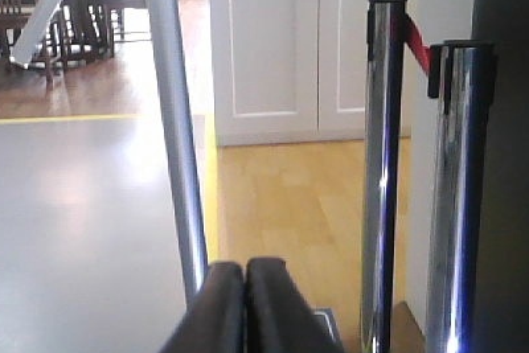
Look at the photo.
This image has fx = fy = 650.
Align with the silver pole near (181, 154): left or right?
I'm going with left.

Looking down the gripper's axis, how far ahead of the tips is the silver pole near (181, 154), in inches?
14 inches or so.

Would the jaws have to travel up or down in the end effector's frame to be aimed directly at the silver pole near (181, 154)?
Shift down.

